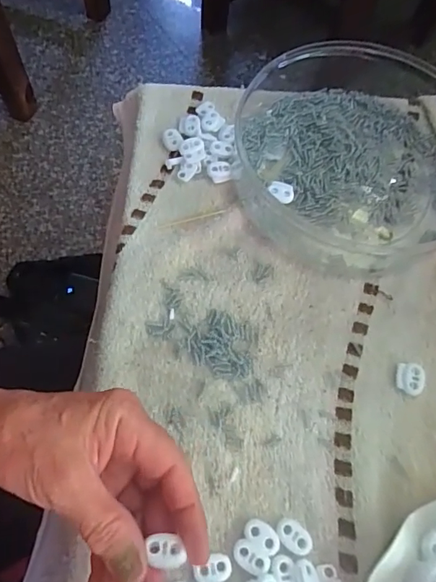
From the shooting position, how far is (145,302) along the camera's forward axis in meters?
0.364

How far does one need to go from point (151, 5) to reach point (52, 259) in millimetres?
761

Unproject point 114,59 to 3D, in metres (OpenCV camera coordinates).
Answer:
(-0.253, -0.564, 1.097)

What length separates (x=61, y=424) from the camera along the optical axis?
255 millimetres

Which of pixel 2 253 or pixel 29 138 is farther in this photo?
pixel 29 138

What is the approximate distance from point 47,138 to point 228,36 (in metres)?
0.523

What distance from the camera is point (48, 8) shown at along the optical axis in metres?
1.119

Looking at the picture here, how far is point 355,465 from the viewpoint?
1.087 ft

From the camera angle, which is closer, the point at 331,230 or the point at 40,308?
the point at 331,230

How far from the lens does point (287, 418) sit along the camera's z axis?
1.129 ft

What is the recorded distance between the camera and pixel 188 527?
0.255 metres

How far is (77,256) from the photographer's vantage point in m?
0.908

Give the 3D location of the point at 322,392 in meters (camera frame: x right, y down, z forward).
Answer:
(0.072, 0.069, 0.352)

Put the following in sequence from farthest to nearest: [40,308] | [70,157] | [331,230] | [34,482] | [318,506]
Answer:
1. [70,157]
2. [40,308]
3. [331,230]
4. [318,506]
5. [34,482]

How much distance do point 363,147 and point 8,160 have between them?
0.827m

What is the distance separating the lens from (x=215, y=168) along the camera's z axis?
0.405m

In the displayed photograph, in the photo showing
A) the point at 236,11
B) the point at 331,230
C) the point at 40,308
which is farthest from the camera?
the point at 236,11

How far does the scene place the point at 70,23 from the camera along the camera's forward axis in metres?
1.132

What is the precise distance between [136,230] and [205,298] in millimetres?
82

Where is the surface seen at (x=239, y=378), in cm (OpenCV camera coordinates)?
(1.4, 6.0, 34.9)

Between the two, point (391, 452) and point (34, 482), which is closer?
point (34, 482)

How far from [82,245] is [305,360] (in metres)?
0.666

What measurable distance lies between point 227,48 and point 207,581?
1.152 metres
